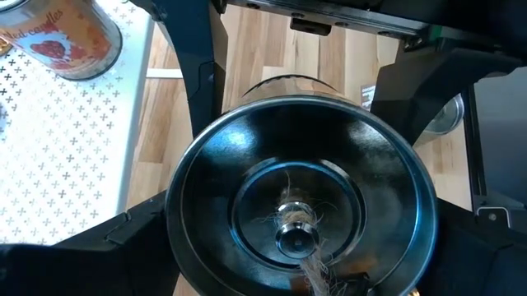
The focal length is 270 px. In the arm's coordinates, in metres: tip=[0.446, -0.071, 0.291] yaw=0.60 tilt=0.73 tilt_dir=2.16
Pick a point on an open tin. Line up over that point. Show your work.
Open tin: at (300, 205)
Spot straight below the gripper: (290, 196)
Gap right in the image ~ -0.001 m
Gap up in the image ~ -0.010 m
Image right, in the arm's axes = (cos(yaw), sin(yaw)) = (cos(0.60), sin(0.60)) = (0.825, 0.565)
Image up, in the arm's axes = (-sin(yaw), cos(yaw)) = (-0.565, 0.825)
Move = gap right * image right + gap up * image up = -0.001 * (0.825, 0.565) + (-0.010) * (-0.565, 0.825) = (0.005, -0.009) m
New position = tip + move = (0.446, -0.071) + (0.005, -0.009) = (0.451, -0.080) m
Length of the move = sqrt(0.005**2 + (-0.009)**2) = 0.010 m
Lined up before moving (within 0.02 m)? 0.010 < 0.02, so yes
